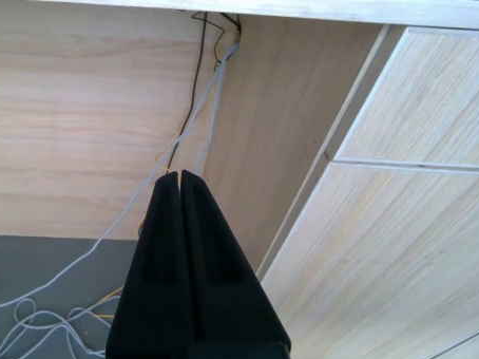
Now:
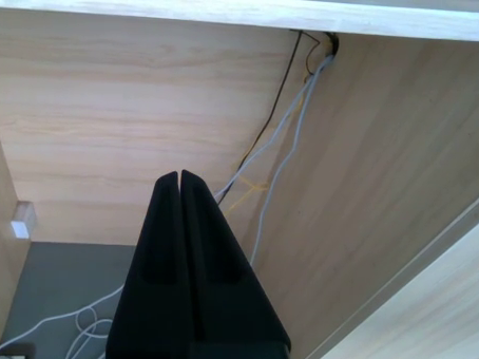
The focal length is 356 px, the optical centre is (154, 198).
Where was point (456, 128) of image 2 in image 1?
[298, 108]
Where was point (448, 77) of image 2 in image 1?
[296, 58]
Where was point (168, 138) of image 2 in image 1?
[95, 130]
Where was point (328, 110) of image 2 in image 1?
[234, 98]
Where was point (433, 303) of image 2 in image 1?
[307, 289]
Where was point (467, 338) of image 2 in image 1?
[358, 326]
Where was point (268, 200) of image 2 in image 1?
hidden
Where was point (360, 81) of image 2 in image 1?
[251, 67]
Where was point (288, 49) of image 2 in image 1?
[197, 37]
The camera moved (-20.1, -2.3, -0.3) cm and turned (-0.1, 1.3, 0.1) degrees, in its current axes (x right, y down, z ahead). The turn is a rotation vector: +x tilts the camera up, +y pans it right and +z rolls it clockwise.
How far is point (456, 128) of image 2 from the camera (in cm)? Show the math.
Match in image 1: (298, 108)
Lens distortion: small
Without the rotation = (298, 108) rotated by (0.1, -1.3, -0.1) degrees = (289, 108)
Parallax in x = 289 - 456 = -167 px
Pixels from centre = 289 - 154 = 135 px
Depth = (focal length * move right - pixels from centre * move ahead) / parallax = (356 * (-20.1) - 135 * (-0.3)) / (-167) = (-7155.6 - (-40.5)) / (-167) = -7115.1 / (-167) = 42.6 cm
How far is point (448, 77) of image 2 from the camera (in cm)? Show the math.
Match in image 1: (296, 58)
Lens distortion: small
Without the rotation = (296, 58) rotated by (0.1, -1.3, -0.1) degrees = (287, 58)
Parallax in x = 287 - 448 = -161 px
Pixels from centre = 287 - 154 = 133 px
Depth = (focal length * move right - pixels from centre * move ahead) / parallax = (356 * (-20.1) - 133 * (-0.3)) / (-161) = (-7155.6 - (-39.9)) / (-161) = -7115.7 / (-161) = 44.2 cm
